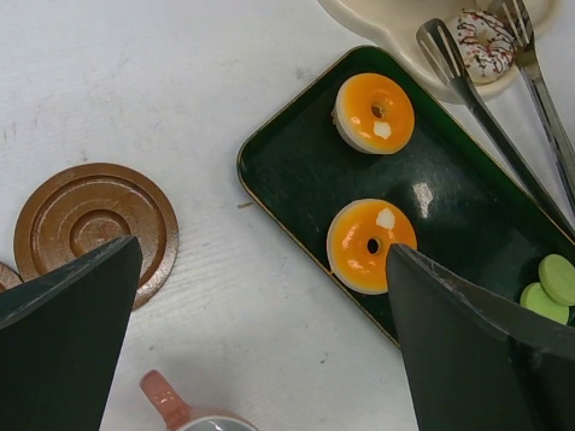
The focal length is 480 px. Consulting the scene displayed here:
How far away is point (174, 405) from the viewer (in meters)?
0.266

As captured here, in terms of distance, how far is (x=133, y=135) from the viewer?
0.354 meters

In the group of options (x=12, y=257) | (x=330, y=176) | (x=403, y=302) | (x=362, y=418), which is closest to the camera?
(x=403, y=302)

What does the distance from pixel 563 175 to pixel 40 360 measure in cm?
47.9

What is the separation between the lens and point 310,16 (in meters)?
0.417

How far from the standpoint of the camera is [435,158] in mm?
416

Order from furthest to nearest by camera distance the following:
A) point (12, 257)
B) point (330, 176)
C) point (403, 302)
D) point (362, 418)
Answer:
1. point (330, 176)
2. point (362, 418)
3. point (12, 257)
4. point (403, 302)

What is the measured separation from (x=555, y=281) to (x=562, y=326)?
0.365 m

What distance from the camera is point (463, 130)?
40.6 cm

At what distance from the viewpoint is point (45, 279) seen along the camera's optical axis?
0.343ft

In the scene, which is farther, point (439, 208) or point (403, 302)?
point (439, 208)

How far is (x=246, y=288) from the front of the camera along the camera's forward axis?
35.2cm

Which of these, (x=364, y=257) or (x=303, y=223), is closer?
(x=364, y=257)

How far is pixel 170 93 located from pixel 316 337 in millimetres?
219

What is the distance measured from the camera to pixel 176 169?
1.172 feet

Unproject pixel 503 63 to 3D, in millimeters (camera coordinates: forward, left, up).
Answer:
(418, -192, 136)

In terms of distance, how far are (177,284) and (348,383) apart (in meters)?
0.146

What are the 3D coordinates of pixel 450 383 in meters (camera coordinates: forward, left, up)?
(0.096, -0.032, -0.033)

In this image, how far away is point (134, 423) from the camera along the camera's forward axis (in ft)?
1.029

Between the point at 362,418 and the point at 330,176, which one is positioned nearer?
the point at 362,418

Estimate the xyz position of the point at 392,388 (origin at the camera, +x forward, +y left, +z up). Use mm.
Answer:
(364, -79, -130)

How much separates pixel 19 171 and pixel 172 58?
0.144 metres

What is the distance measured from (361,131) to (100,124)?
197 millimetres
